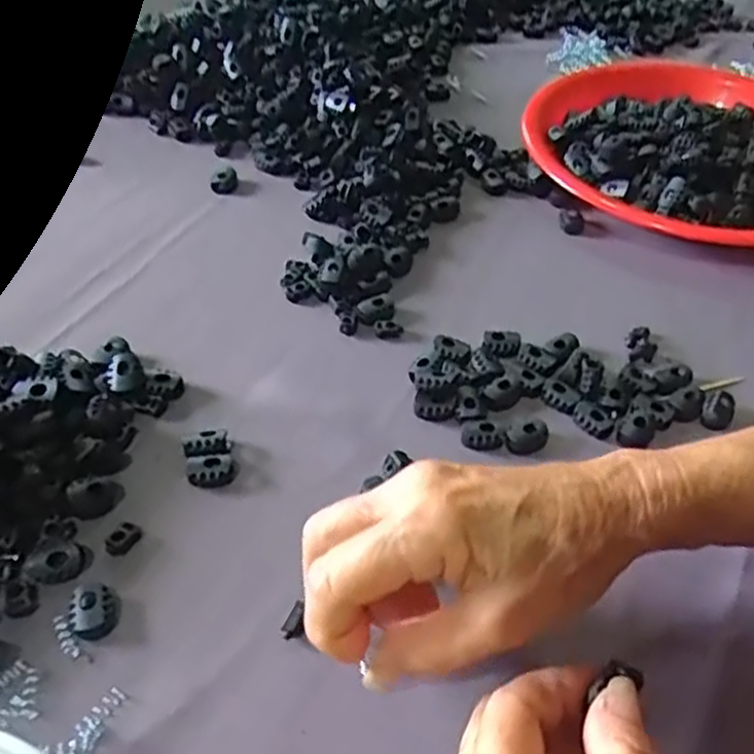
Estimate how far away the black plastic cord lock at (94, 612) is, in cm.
30.5
